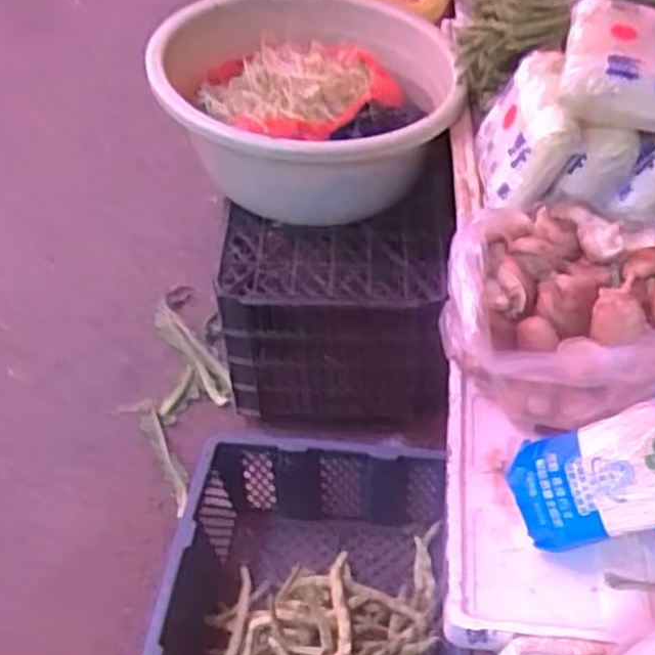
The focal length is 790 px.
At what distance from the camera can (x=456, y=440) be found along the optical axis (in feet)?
2.553

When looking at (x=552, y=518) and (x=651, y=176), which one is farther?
(x=651, y=176)

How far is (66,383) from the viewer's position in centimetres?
135.7

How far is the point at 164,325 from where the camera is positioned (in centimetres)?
144.4

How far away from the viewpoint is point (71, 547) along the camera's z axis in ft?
3.777

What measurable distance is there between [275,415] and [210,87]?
497 mm

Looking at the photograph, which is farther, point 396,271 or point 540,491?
point 396,271

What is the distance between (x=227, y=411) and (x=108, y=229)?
580 millimetres

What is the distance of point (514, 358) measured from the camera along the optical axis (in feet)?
2.558

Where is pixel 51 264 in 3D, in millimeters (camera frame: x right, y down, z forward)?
(-506, -102, 1626)

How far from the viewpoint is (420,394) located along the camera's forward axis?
3.962ft

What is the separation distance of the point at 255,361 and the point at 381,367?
0.183 metres

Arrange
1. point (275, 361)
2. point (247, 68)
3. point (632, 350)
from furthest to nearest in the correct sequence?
point (247, 68)
point (275, 361)
point (632, 350)

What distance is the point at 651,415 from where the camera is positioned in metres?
0.634

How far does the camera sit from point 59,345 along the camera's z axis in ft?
4.727

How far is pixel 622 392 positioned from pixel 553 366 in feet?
0.245

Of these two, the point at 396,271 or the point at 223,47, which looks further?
the point at 223,47

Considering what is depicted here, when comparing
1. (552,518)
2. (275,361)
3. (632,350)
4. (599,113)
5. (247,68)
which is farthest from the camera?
(247,68)

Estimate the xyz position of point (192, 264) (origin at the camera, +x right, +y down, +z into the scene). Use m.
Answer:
(-0.237, -0.102, 1.545)

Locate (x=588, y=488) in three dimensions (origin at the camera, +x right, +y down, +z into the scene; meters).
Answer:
(0.216, 0.132, 0.622)

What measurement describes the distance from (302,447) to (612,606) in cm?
52.6

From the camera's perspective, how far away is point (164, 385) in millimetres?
1350
